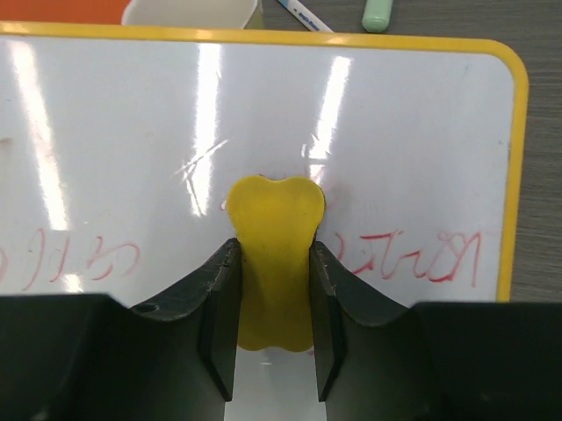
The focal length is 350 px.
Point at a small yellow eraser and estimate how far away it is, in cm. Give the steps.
Pixel: (276, 215)
Opposite edges: (272, 345), (276, 180)
Apparent span = √((276 − 272)² + (345 − 180)²) = 165 px
True span ≈ 6.7 cm
Distance from the camera = focal length × true span / apparent span = 350 × 6.7 / 165 = 14.2 cm
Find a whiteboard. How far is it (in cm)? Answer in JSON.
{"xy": [129, 136], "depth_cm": 14.3}
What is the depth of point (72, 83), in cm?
14.3
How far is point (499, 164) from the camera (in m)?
0.12
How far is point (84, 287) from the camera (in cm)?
15.7
